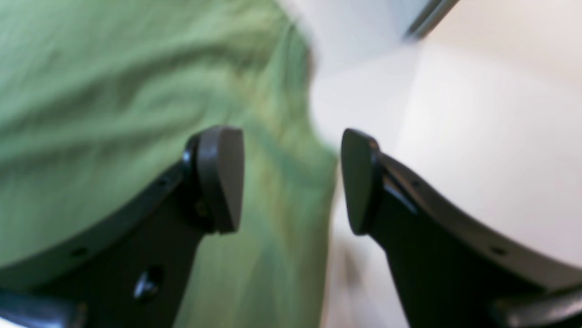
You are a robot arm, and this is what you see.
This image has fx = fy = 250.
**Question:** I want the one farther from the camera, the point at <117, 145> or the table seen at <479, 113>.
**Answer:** the table seen at <479, 113>

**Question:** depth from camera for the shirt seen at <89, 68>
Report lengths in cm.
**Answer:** 18.8 centimetres

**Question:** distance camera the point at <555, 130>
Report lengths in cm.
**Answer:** 27.6 centimetres

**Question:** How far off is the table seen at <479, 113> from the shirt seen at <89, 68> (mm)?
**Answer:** 352 millimetres

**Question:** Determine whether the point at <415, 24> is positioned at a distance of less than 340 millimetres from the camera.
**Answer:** yes

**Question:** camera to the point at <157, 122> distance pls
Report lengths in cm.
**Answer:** 18.0 centimetres

